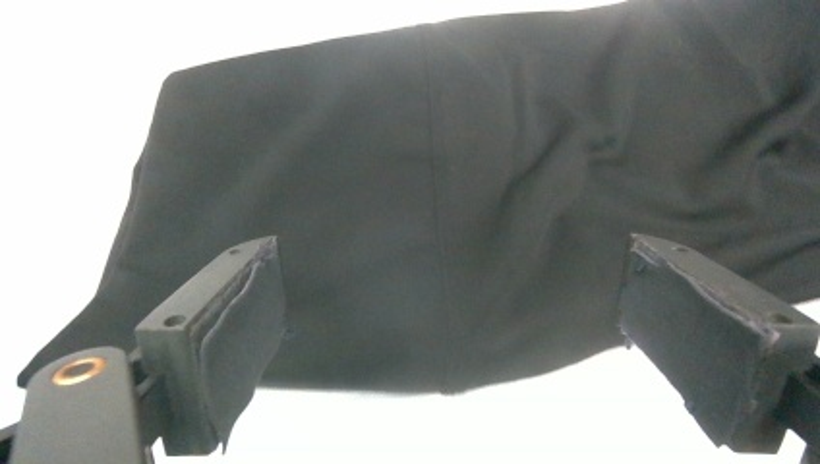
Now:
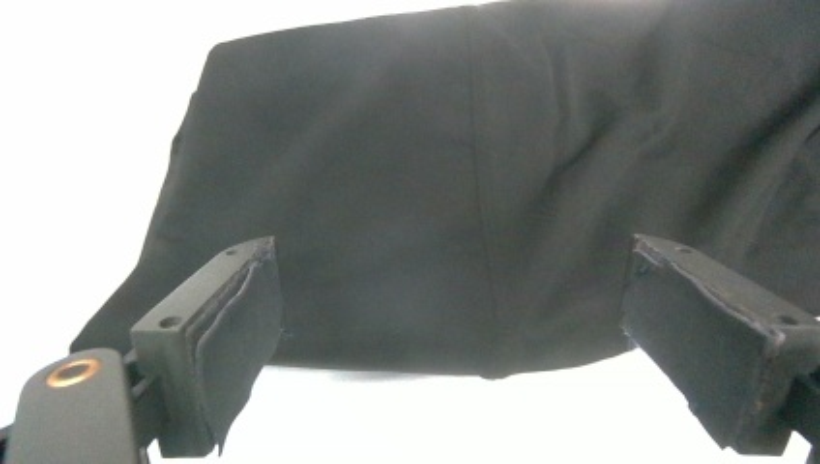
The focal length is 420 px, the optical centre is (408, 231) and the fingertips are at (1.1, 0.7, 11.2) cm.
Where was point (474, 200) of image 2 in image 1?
[433, 212]
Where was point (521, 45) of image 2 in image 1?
[478, 61]
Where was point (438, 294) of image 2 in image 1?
[399, 307]
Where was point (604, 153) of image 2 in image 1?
[559, 165]
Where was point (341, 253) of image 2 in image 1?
[308, 268]
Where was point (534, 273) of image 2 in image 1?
[492, 284]
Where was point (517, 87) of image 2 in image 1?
[474, 102]
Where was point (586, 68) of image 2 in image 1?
[542, 82]
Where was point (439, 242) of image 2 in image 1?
[399, 255]
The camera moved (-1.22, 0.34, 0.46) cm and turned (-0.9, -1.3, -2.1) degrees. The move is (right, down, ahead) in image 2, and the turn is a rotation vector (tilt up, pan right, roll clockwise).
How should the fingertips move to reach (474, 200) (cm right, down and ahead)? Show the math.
Match in image 1: (433, 212)
Lens distortion: small
Corrected for the turn = (433, 212) rotated by (0.9, 1.3, 2.1) degrees = (443, 206)
Parallax in x = 443 − 474 = -31 px
Pixels from centre = 443 − 408 = 35 px
Depth = (focal length × move right − pixels from centre × move ahead) ÷ parallax = (420 × (-1.22) − 35 × 0.46) ÷ (-31) = (-512.4 − 16.1) ÷ (-31) = -528.5 ÷ (-31) = 17.0 cm
Right of the camera = (x − centre x) × depth ÷ focal length = (474 − 408) × 17.0 ÷ 420 = 2.7 cm
Down from the camera = (y − centre y) × depth ÷ focal length = (200 − 231) × 17.0 ÷ 420 = -1.3 cm
From the fingertips = (right, down, depth) − fingertips = (2.7, -1.3, 17.0) − (1.1, 0.7, 11.2) = (1.6, -2.0, 5.8) cm
Between the fingers? no
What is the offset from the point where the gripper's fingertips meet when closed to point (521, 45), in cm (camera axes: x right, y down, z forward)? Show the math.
Match in image 1: (478, 61)
Lens distortion: small
Corrected for the turn = (478, 61) rotated by (0.9, 1.3, 2.1) degrees = (495, 55)
Parallax in x = 495 − 521 = -26 px
Pixels from centre = 495 − 408 = 87 px
Depth = (focal length × move right − pixels from centre × move ahead) ÷ parallax = (420 × (-1.22) − 87 × 0.46) ÷ (-26) = (-512.4 − 40.02) ÷ (-26) = -552.42 ÷ (-26) = 21.2 cm
Right of the camera = (x − centre x) × depth ÷ focal length = (521 − 408) × 21.2 ÷ 420 = 5.7 cm
Down from the camera = (y − centre y) × depth ÷ focal length = (45 − 231) × 21.2 ÷ 420 = -9.4 cm
From the fingertips = (right, down, depth) − fingertips = (5.7, -9.4, 21.2) − (1.1, 0.7, 11.2) = (4.6, -10.1, 10.0) cm
Between the fingers? no
